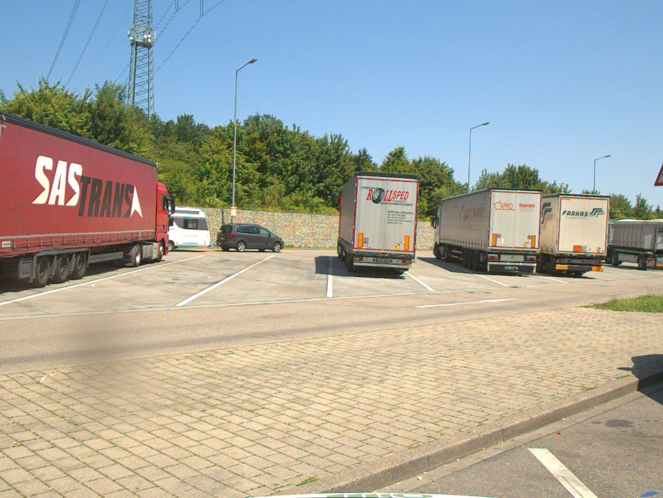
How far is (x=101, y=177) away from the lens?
2159 centimetres

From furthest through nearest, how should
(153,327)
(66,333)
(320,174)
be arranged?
(320,174)
(153,327)
(66,333)

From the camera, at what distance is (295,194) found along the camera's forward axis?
5669cm

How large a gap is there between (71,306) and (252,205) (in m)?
37.6

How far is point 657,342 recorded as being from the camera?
10.1 metres

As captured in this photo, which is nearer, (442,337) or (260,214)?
(442,337)

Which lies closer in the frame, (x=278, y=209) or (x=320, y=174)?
(x=278, y=209)

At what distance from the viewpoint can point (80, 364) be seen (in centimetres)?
800

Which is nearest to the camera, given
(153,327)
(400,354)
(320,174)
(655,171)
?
(400,354)

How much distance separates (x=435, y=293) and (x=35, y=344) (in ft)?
45.8

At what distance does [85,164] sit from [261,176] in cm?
3542

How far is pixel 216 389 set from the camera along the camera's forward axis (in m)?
6.33

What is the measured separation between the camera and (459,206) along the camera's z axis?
1542 inches

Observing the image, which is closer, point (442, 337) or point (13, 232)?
point (442, 337)

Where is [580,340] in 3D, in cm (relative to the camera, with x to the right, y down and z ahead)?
(374, 132, 1000)

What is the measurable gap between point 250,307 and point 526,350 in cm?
797

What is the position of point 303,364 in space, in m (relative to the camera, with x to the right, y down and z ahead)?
(-0.31, 1.23, 7.48)

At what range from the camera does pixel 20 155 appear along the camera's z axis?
16036 mm

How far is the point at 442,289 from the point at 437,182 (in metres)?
48.9

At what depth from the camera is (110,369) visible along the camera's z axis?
22.9ft

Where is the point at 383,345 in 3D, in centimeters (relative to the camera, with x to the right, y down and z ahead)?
(71, 126, 914)

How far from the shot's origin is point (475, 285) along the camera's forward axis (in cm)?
2514

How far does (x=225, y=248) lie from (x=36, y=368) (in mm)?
36148
